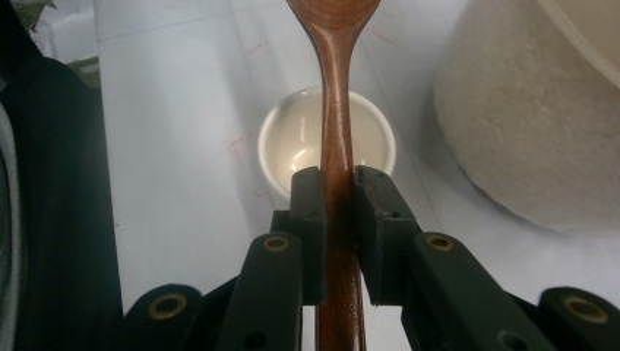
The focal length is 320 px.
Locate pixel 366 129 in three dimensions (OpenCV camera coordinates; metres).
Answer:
(0.029, -0.023, 0.161)

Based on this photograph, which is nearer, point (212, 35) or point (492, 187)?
point (492, 187)

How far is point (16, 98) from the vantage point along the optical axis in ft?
1.011

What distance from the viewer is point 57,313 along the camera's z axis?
0.246m

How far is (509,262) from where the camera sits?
198 millimetres

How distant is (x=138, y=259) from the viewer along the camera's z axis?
0.637 feet

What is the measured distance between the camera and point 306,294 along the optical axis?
0.075 m

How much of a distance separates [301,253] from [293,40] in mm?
217

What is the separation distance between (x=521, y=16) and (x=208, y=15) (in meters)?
0.222

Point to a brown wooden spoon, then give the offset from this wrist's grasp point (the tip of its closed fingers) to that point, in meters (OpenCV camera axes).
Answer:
[334, 139], offset (-0.001, -0.017, -0.016)

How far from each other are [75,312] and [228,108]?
20.1cm

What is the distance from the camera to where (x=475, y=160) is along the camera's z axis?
0.178 meters

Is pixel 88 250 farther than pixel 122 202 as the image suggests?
Yes

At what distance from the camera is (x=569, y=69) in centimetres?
10.8

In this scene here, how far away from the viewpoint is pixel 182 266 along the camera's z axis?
0.636 feet

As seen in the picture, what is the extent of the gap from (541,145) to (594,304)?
0.099m

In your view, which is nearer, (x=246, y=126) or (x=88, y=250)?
(x=246, y=126)

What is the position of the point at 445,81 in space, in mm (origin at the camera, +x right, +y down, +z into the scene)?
(81, -56, 190)
